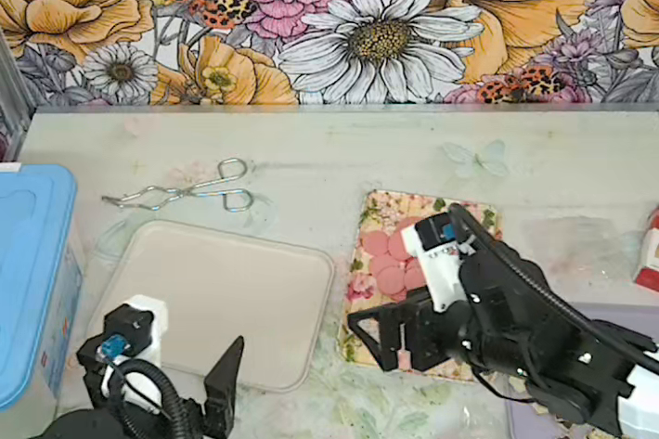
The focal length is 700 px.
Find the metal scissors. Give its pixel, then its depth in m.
(229, 172), 1.156 m
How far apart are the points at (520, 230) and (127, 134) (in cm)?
67.1
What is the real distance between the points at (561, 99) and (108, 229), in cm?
82.0
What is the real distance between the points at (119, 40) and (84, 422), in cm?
81.8
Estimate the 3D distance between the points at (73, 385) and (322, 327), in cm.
33.1
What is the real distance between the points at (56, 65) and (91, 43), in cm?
8.3
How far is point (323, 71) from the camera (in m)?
1.230
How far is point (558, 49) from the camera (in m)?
1.195
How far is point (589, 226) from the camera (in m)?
1.077
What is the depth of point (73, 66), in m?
1.212
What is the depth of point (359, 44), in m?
1.186
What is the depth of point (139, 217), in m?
1.099
